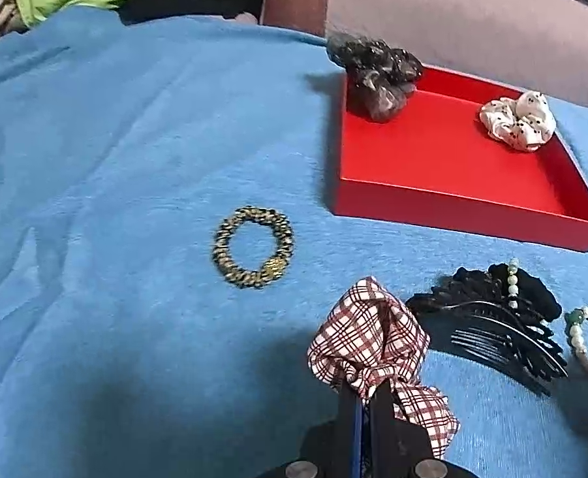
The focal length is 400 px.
Prompt: how far away is the shallow red tray near (x=468, y=220) from the camera in this shot
[1] 13 cm
[2] 28 cm
[3] 6 cm
[4] 3 cm
Response: 2

Prompt: how far away is the dark mottled scrunchie near (x=379, y=75) from the camera in this shot
[1] 22 cm
[2] 36 cm
Response: 2

Prompt: how far away is the blue towelling cover near (x=76, y=215) from the camera in this shot
[1] 27 cm
[2] 52 cm
Response: 1

